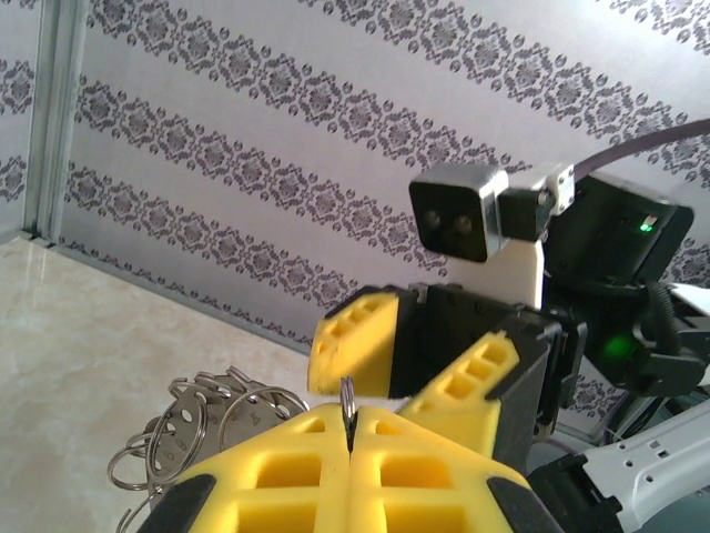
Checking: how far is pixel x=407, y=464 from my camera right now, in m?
0.072 m

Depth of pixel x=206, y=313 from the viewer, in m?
0.706 m

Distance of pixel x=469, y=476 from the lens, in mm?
64 mm

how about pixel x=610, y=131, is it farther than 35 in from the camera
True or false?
false

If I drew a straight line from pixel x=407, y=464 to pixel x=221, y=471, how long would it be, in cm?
3.0 cm

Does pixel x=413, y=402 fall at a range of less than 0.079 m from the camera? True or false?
false

